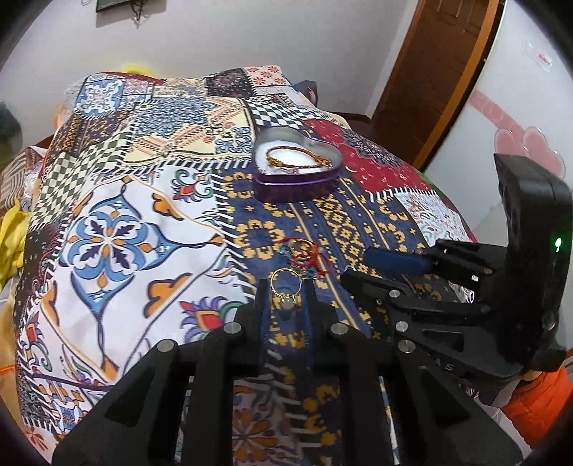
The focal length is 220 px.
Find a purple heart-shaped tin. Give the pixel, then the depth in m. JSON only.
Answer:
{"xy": [297, 185], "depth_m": 0.202}

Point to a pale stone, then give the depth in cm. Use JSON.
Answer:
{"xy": [288, 303], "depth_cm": 15.2}

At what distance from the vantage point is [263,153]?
0.730ft

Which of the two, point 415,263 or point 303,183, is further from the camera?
point 303,183

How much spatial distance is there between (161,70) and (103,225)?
4.396ft

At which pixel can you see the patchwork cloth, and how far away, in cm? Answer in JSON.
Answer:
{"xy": [125, 222], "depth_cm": 14.1}

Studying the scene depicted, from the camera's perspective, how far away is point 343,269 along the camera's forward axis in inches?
6.91

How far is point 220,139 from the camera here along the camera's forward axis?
0.254m

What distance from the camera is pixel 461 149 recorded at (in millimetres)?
805

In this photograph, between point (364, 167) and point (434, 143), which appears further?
point (434, 143)

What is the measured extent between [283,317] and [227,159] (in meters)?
0.184

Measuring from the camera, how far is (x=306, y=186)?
0.205m

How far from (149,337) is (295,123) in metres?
0.339

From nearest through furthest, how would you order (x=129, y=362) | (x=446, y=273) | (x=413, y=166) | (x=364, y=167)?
1. (x=129, y=362)
2. (x=446, y=273)
3. (x=364, y=167)
4. (x=413, y=166)

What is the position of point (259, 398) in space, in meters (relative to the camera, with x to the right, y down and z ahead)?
(-0.014, 0.085, 0.088)

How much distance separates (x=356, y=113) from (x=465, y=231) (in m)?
2.102

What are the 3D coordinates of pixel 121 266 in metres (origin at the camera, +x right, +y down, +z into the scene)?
(-0.113, 0.024, 0.118)

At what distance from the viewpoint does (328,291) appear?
0.162 metres

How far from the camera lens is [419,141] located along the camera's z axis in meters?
1.505

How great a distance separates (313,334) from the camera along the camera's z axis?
7.9 centimetres

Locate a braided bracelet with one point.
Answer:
[297,160]
